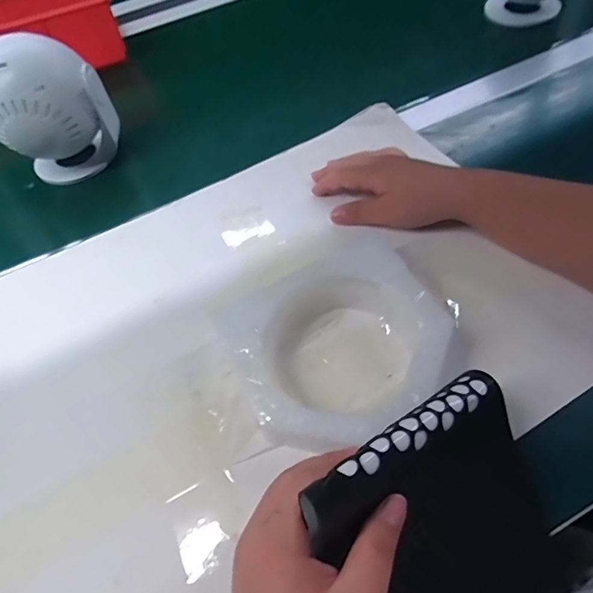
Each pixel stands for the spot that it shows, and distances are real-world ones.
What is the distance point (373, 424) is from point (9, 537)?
243mm

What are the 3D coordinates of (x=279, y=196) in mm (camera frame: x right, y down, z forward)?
(-16, -97, 441)

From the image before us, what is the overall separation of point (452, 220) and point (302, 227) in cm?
13.0

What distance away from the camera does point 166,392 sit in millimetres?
341

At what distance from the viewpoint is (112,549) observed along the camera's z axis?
280 mm

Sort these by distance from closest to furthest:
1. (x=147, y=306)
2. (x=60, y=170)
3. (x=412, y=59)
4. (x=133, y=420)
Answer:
(x=133, y=420)
(x=147, y=306)
(x=60, y=170)
(x=412, y=59)

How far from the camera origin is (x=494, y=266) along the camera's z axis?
0.367 metres

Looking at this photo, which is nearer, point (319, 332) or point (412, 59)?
point (319, 332)

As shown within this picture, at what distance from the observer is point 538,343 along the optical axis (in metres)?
0.334

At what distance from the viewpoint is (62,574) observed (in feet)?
0.899

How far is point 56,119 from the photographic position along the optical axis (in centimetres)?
43.1

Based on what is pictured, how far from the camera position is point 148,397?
1.119 ft

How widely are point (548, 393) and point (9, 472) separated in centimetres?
37.9

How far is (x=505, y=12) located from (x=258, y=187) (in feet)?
1.413

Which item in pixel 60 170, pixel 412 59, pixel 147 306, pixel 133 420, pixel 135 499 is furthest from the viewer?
pixel 412 59

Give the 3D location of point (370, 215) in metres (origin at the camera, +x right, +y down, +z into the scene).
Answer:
(0.065, -0.072, 0.399)

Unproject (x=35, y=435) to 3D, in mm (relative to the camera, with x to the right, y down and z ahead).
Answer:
(-192, 102, 333)

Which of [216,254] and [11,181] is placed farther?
[11,181]

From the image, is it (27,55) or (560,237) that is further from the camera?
(27,55)

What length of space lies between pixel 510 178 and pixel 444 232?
2.54 inches

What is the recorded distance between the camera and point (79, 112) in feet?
1.465

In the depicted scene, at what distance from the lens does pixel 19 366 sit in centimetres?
36.6
